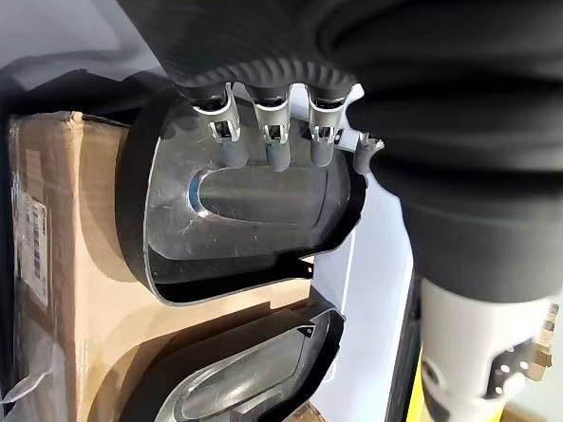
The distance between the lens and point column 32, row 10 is 167 mm.
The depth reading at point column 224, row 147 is 161 mm.
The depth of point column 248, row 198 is 295 mm.
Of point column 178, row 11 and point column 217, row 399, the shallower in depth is point column 178, row 11.
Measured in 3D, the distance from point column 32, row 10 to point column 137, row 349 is 224 mm.
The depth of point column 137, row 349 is 231 mm.
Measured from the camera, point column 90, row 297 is 206 mm away.
